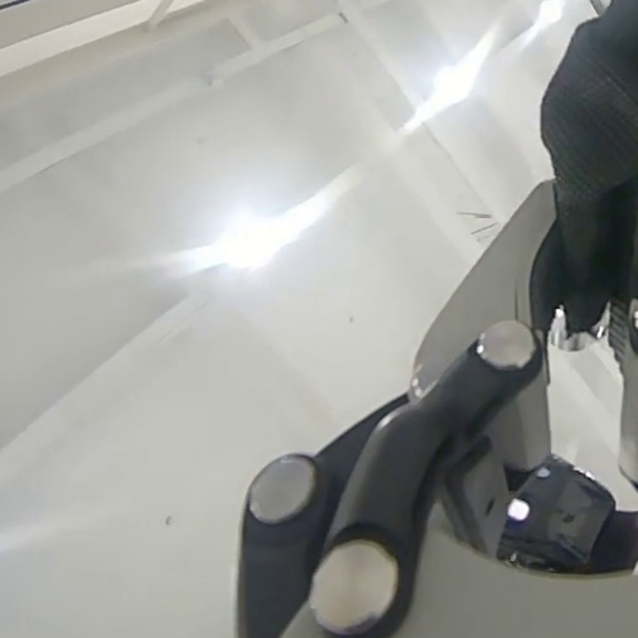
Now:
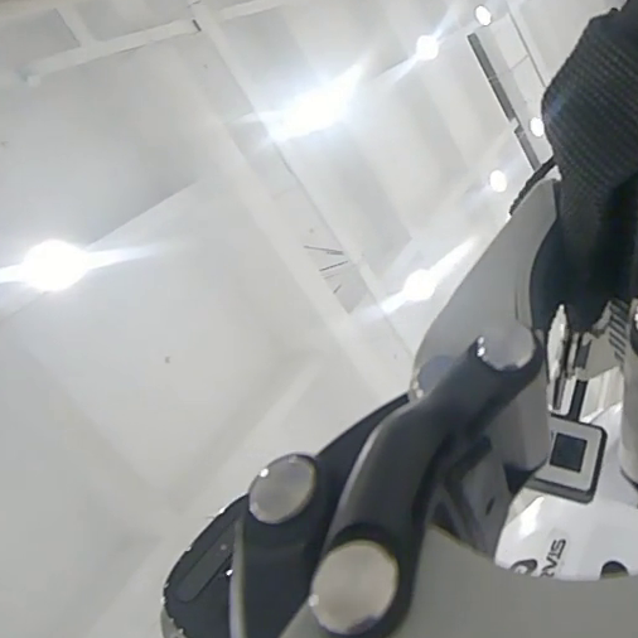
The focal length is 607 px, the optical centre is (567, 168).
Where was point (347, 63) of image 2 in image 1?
[477, 36]
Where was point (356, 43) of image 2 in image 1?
[483, 16]
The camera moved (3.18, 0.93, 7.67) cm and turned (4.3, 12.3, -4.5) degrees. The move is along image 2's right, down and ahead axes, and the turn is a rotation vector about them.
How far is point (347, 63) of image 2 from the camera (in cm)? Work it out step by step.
Match in image 1: (477, 36)
Lens distortion: small
With the camera's turn undone = (477, 36) rotated by (-4.3, -12.3, 4.5) degrees = (349, 65)
Disparity in x = 349 - 347 = 2 px, too small to triangulate
Depth by eye ≈ 628.8 cm
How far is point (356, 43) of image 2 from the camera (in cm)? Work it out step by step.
Match in image 1: (483, 16)
Lens distortion: small
With the camera's turn undone = (483, 16) rotated by (-4.3, -12.3, 4.5) degrees = (358, 46)
Disparity in y = 46 - 43 = 3 px, too small to triangulate
Depth by eye ≈ 647.9 cm
